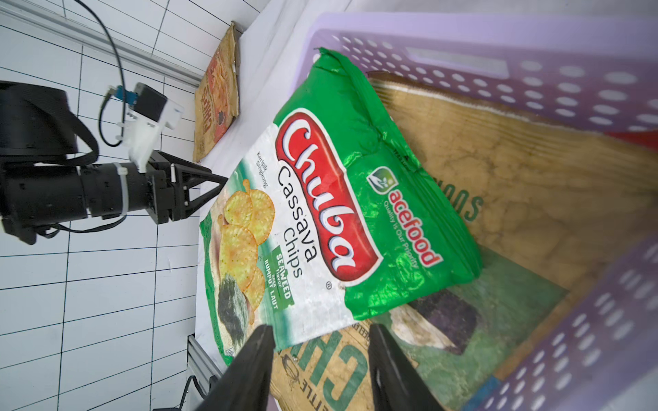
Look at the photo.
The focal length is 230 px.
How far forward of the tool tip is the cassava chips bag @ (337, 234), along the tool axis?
It's 7.7cm.
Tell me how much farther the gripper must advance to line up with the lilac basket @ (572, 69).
About 5.4cm, forward only.
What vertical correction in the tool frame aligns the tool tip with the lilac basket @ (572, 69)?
Move the gripper 9.3cm up.
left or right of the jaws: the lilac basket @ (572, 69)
Looks like right.
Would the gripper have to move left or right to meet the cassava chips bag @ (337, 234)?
The cassava chips bag @ (337, 234)? right.
